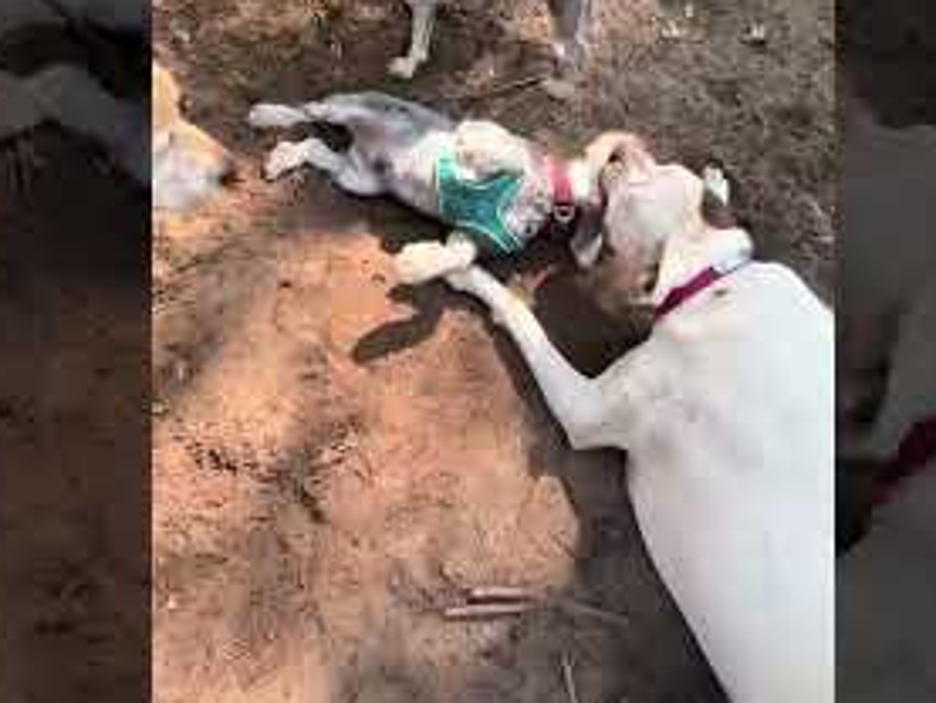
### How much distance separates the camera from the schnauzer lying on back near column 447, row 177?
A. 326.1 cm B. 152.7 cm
A

